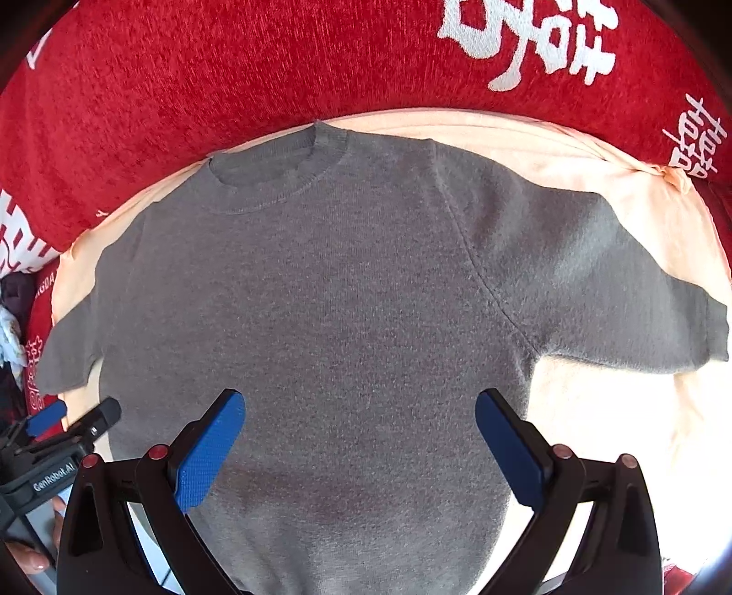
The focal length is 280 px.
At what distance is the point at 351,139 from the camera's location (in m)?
0.220

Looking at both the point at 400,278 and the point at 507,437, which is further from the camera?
the point at 400,278

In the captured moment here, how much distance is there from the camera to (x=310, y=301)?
196 millimetres

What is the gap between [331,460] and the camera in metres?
0.170

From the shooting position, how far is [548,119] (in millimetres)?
198

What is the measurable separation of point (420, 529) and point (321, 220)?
9.50 inches

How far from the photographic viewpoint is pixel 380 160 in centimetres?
21.4

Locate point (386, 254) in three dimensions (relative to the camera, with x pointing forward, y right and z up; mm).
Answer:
(194, 19, 39)

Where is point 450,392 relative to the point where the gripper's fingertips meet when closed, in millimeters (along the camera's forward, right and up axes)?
(39, 57, -16)

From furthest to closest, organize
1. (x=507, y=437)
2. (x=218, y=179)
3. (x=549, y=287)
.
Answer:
(x=218, y=179)
(x=549, y=287)
(x=507, y=437)

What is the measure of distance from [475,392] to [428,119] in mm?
237

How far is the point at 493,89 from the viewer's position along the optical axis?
0.176 meters

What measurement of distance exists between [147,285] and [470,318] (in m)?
0.302

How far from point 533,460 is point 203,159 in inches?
14.33

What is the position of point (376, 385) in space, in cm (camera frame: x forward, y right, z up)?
(17.6, 1.1, -4.8)

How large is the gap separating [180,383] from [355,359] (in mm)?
153

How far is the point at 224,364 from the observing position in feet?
0.646

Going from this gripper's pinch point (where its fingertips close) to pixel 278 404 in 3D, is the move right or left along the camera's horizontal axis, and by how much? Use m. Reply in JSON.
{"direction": "left", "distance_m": 0.058}

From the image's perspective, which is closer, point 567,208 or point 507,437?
point 507,437

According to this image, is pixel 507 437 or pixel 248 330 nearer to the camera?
pixel 507 437

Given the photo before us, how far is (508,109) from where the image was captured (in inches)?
7.86

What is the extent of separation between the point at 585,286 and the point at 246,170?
318 mm

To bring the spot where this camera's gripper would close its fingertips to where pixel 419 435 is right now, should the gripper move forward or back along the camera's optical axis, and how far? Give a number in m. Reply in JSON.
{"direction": "forward", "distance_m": 0.036}

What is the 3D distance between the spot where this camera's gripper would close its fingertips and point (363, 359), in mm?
52

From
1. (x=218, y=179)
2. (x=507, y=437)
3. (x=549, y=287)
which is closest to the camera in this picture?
(x=507, y=437)

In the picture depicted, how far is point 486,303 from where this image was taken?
0.175 meters

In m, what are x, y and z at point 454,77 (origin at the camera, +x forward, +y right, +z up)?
(0.169, 0.081, 0.199)
